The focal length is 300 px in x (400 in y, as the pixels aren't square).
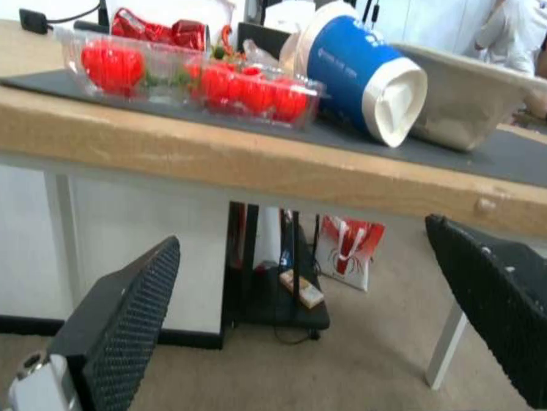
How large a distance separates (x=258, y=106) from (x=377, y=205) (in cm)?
10.4

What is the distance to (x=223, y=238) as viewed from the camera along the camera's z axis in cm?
92.4

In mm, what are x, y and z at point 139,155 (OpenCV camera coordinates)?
(-81, -22, 180)

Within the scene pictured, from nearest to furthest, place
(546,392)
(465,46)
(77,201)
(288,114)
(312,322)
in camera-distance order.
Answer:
(546,392)
(288,114)
(77,201)
(312,322)
(465,46)

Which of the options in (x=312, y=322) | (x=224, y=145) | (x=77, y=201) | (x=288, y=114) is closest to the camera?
(x=224, y=145)

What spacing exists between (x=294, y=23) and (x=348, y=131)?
51.4 cm

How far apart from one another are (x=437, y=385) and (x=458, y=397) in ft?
0.246

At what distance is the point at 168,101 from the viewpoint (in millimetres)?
215

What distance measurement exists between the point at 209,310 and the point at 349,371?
0.528 m

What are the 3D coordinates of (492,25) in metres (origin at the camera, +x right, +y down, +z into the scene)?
(1.615, -0.995, 2.156)

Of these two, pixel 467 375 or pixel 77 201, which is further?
pixel 467 375

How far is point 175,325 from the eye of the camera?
1.006 meters

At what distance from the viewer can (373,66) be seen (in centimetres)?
23.6

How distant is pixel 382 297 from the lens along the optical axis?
145.6 cm

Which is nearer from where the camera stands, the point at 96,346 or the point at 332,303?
the point at 96,346

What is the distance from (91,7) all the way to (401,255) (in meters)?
1.773

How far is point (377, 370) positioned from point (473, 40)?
2483 millimetres

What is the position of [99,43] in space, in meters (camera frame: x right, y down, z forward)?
(-0.110, -0.077, 0.190)

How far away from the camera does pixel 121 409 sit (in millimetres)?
81

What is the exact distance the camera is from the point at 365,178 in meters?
0.193

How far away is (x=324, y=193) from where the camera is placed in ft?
0.636

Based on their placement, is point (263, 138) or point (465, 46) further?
point (465, 46)

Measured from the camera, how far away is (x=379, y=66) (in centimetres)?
23.4
